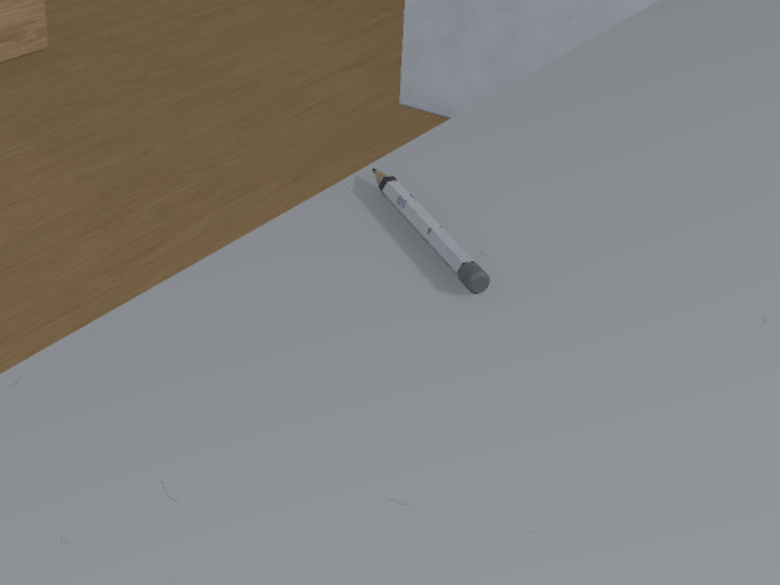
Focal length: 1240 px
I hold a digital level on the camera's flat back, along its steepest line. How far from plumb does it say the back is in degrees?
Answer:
29 deg.
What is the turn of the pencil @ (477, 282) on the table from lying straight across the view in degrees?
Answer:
68 deg.
